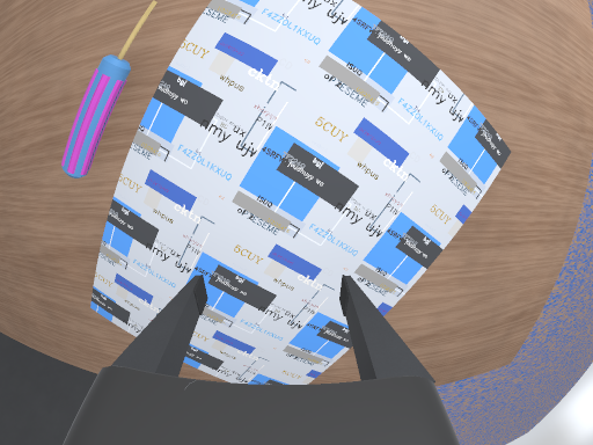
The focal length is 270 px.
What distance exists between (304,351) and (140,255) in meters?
0.145

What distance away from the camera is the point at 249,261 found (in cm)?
16.7

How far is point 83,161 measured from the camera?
124 millimetres

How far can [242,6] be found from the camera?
11.0 cm

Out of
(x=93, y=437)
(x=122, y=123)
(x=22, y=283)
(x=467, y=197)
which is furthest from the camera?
(x=22, y=283)

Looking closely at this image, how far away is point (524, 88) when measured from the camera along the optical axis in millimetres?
124

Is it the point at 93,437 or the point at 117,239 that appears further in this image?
the point at 117,239

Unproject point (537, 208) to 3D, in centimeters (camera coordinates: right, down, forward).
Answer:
(20.0, -1.2, 15.8)

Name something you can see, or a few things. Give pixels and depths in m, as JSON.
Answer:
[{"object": "screwdriver", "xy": [97, 108], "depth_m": 0.111}]

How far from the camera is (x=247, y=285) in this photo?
17.4 cm

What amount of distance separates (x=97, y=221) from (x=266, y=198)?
0.125 m

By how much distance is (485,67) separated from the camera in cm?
12.1

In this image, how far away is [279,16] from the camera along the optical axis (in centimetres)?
11.4

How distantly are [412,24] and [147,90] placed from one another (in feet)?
0.517

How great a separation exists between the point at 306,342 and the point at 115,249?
161 millimetres

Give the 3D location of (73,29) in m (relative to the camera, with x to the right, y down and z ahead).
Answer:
(-0.151, -0.131, 0.102)

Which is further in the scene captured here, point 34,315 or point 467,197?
point 34,315

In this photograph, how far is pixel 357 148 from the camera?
14.2cm
